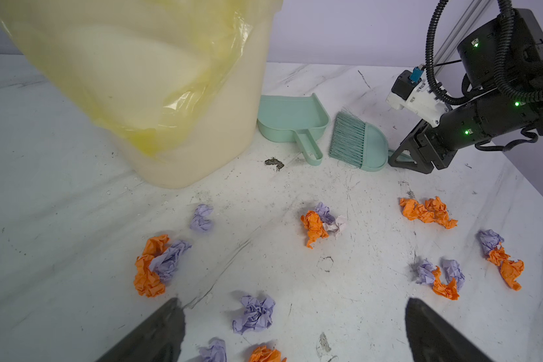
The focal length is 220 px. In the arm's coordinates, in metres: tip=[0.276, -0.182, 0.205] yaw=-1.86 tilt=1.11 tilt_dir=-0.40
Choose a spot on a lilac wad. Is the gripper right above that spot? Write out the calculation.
Lilac wad: pixel (254, 313)
Going straight down, the gripper lands at: (258, 343)
Offset right in the image ≈ -0.008 m
Offset up in the image ≈ 0.024 m
Image right, in the arm's axes = (cos(yaw), sin(yaw)) = (cos(-1.86), sin(-1.86)) = (-0.285, -0.958)
Image up, in the arm's axes = (-sin(yaw), cos(yaw)) = (0.958, -0.285)
Move = offset right · image right + offset up · image up = -0.008 · (-0.285, -0.958) + 0.024 · (0.958, -0.285) = (0.025, 0.001) m
New position = tip + move = (0.276, -0.182) + (0.025, 0.001) = (0.301, -0.181) m
Distance to move = √(0.025² + 0.001²) = 0.025 m
Lined up (within 0.02 m)? 0.025 ≥ 0.02, so no
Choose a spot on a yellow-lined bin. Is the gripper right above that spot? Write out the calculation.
Yellow-lined bin: pixel (159, 77)
Going straight down, the gripper lands at: (258, 343)
Offset right in the image ≈ -0.100 m
Offset up in the image ≈ 0.143 m
Image right, in the arm's axes = (cos(yaw), sin(yaw)) = (cos(-1.86), sin(-1.86)) = (-0.285, -0.958)
Image up, in the arm's axes = (-sin(yaw), cos(yaw)) = (0.958, -0.285)
Move = offset right · image right + offset up · image up = -0.100 · (-0.285, -0.958) + 0.143 · (0.958, -0.285) = (0.165, 0.055) m
New position = tip + move = (0.276, -0.182) + (0.165, 0.055) = (0.441, -0.127) m
Distance to move = √(0.165² + 0.055²) = 0.174 m
Lined up (within 0.02 m)? 0.174 ≥ 0.02, so no
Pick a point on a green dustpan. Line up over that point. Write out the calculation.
Green dustpan: pixel (291, 117)
Going straight down, the gripper lands at: (258, 343)
Offset right in the image ≈ 0.033 m
Offset up in the image ≈ 0.348 m
Image right, in the arm's axes = (cos(yaw), sin(yaw)) = (cos(-1.86), sin(-1.86)) = (-0.285, -0.958)
Image up, in the arm's axes = (-sin(yaw), cos(yaw)) = (0.958, -0.285)
Move = offset right · image right + offset up · image up = 0.033 · (-0.285, -0.958) + 0.348 · (0.958, -0.285) = (0.324, -0.131) m
New position = tip + move = (0.276, -0.182) + (0.324, -0.131) = (0.600, -0.313) m
Distance to move = √(0.324² + (-0.131)²) = 0.349 m
Lined up before the move (within 0.02 m)? 0.349 ≥ 0.02, so no
